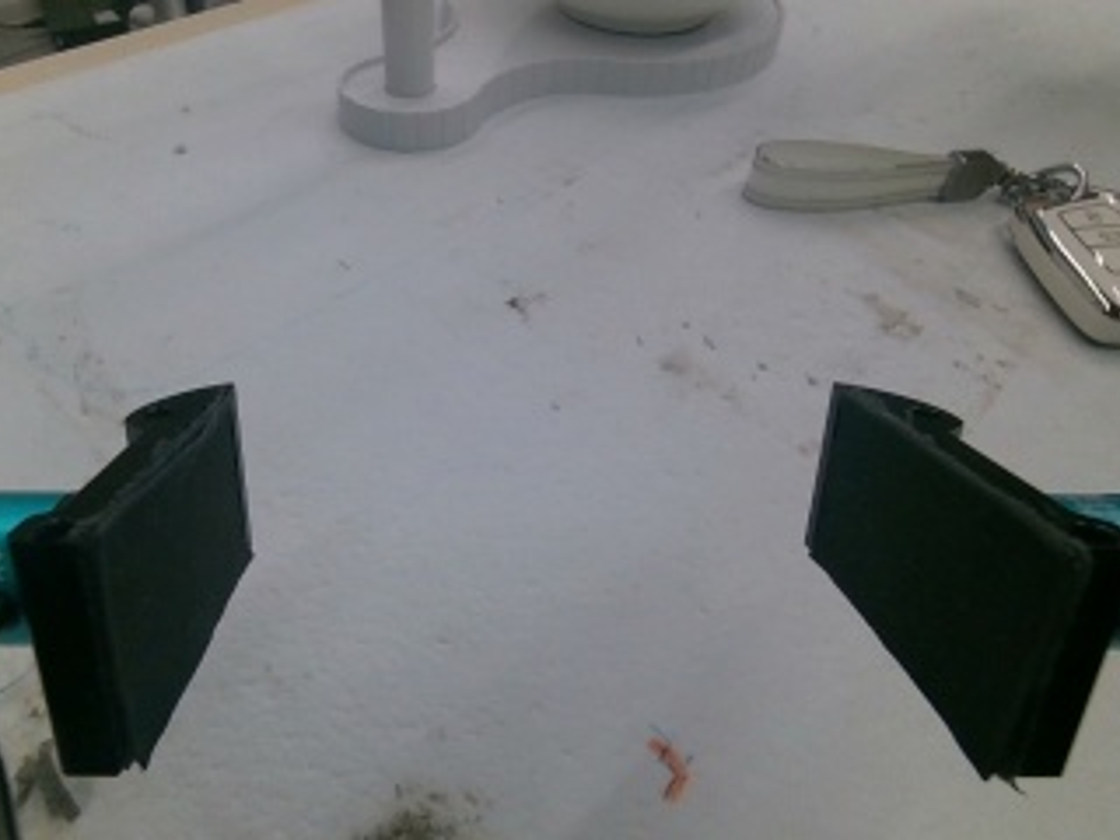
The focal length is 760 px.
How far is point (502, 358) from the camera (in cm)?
22.1
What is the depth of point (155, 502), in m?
0.078
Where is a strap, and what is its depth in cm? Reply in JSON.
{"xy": [810, 173], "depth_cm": 26.6}
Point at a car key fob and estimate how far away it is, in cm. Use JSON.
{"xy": [1118, 278], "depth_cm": 22.7}
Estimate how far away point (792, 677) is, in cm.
15.8
